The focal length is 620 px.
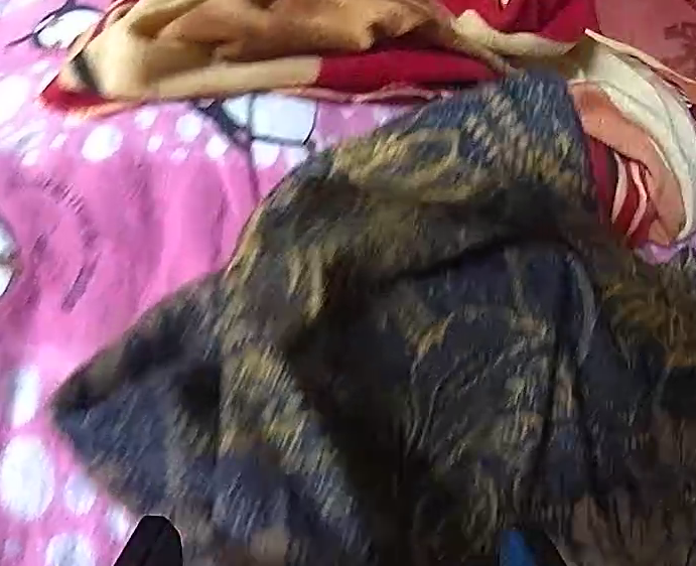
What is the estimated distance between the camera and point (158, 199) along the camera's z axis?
193 millimetres

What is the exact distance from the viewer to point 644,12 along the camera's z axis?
0.726m

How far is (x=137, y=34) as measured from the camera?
0.194 meters

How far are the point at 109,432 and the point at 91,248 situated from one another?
72 millimetres

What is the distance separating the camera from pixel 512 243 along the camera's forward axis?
0.193m

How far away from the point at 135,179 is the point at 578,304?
15.3 cm

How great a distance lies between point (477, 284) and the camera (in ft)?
0.606

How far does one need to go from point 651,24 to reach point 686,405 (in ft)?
2.337

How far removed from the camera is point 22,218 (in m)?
0.172

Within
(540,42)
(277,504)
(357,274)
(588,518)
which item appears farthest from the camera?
(540,42)

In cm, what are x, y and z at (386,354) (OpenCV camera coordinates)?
(1.0, 1.8, 16.1)

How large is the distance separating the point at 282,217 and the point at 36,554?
0.365ft

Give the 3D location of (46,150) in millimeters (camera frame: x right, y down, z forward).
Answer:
(-103, -49, 194)

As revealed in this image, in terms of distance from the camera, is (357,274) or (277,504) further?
(357,274)

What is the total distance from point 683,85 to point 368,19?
345 mm

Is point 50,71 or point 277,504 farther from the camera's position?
point 50,71

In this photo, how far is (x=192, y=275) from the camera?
184 millimetres

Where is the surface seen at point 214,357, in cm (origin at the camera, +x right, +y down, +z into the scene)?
(-3.1, 1.7, 13.9)

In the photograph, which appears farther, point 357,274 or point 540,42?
point 540,42

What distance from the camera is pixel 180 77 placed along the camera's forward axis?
20.7cm

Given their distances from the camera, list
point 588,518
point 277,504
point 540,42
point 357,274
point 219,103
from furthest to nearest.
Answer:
1. point 540,42
2. point 219,103
3. point 588,518
4. point 357,274
5. point 277,504

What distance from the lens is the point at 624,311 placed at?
0.214 meters

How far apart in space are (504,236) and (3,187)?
16.0 centimetres
